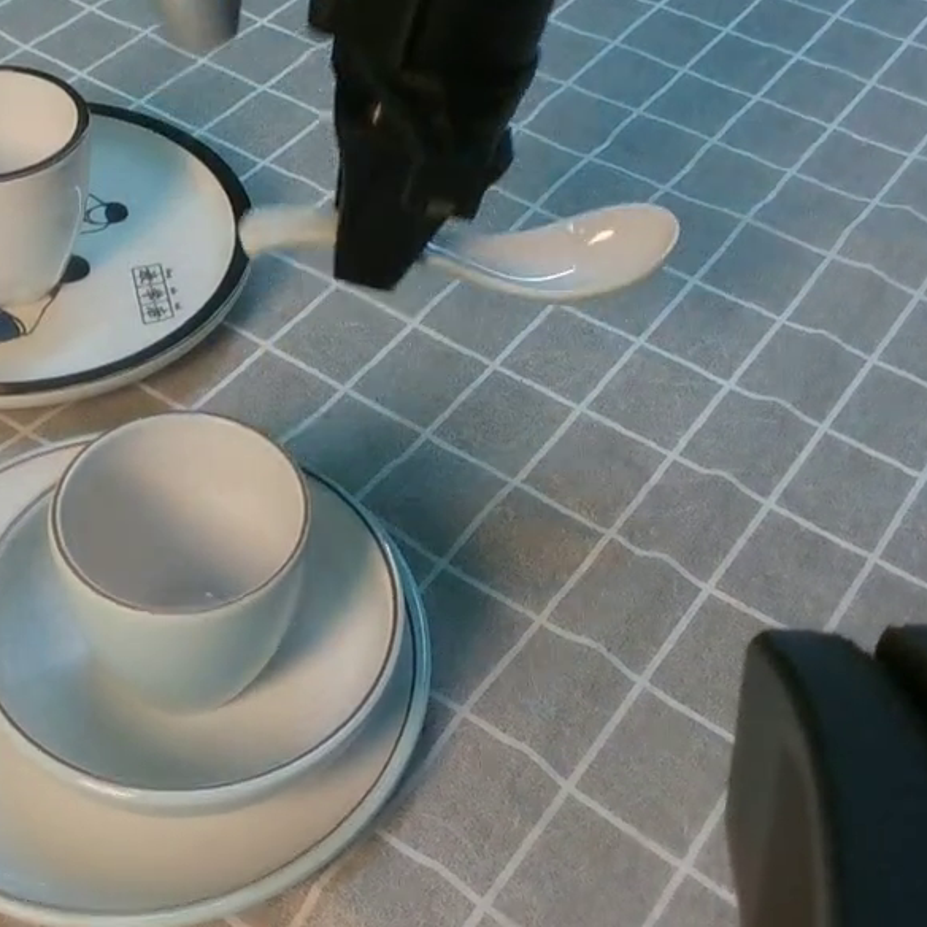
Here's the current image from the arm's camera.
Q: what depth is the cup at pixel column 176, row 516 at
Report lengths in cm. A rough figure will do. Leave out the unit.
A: 42
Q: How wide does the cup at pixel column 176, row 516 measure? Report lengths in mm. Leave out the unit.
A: 66
